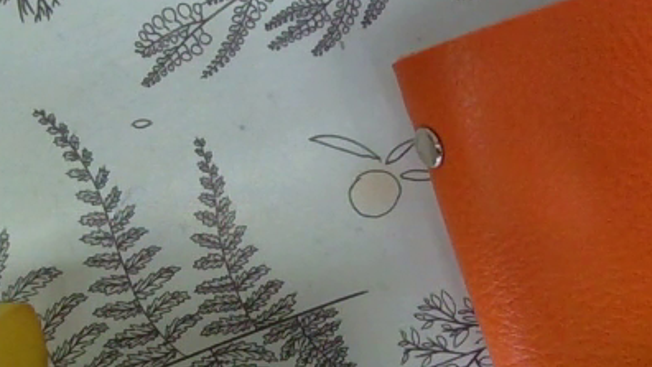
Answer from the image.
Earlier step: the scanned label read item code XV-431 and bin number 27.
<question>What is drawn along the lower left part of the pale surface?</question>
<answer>Fern-like leaves</answer>
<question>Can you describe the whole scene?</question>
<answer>A bright orange, leather-like item with a round silver snap lies at the right on a pale surface. The surface is decorated with dark line drawings of ferns, leafy sprigs and a simple circle with leaf shapes. A bit of something yellow shows at the lower left edge.</answer>
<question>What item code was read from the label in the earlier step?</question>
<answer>XV-431</answer>
<question>For a straight-on approach to the small metal snap at [428, 140], what lateral and vertical repositioning does the gripper need first (centimeters)? Digits only. Use signs: + is left and up.</question>
<answer>-1.0, +2.3</answer>
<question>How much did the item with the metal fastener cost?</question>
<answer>Can't tell from the photo.</answer>
<question>Compute the distance along the gripper's forward axis from the finger tips to the small metal snap at [428, 140]. Answer in centimeters. Digits only.</question>
<answer>1.5</answer>
